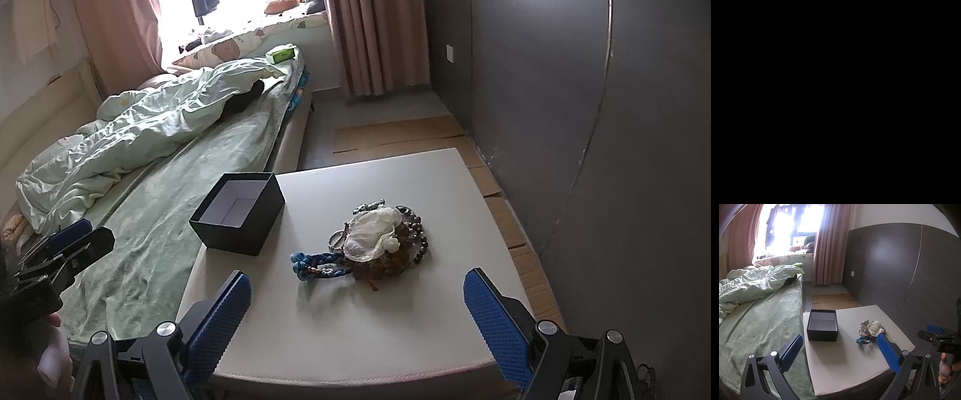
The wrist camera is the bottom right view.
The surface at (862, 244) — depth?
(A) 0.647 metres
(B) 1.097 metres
(B)
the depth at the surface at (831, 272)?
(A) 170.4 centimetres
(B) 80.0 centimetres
(A)
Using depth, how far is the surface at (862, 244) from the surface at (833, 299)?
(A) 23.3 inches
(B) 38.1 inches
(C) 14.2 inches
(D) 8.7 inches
(B)
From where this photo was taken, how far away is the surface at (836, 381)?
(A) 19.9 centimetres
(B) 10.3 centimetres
(A)
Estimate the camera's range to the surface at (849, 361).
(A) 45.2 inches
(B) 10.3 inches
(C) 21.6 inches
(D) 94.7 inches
(B)
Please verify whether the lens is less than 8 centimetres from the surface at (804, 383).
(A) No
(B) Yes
(A)
